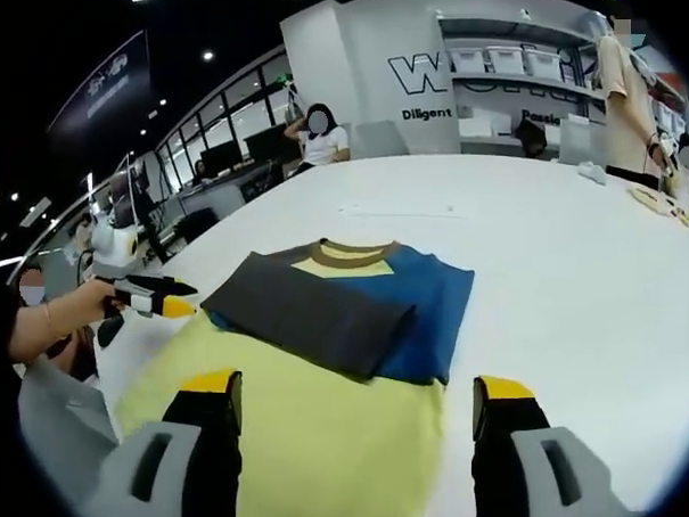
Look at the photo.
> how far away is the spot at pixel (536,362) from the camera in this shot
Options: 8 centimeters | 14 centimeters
14 centimeters
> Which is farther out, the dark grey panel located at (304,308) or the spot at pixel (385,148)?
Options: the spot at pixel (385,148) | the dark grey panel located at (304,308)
the spot at pixel (385,148)
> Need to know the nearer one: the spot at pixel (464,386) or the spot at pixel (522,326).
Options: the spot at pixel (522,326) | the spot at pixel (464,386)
the spot at pixel (464,386)
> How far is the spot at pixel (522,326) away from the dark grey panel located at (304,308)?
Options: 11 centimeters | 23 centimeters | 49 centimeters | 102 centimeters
23 centimeters
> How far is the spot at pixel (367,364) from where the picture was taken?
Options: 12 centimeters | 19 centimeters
19 centimeters
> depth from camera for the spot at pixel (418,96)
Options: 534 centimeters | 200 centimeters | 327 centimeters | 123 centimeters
200 centimeters
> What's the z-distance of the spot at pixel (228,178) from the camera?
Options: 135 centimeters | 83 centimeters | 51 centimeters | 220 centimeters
220 centimeters
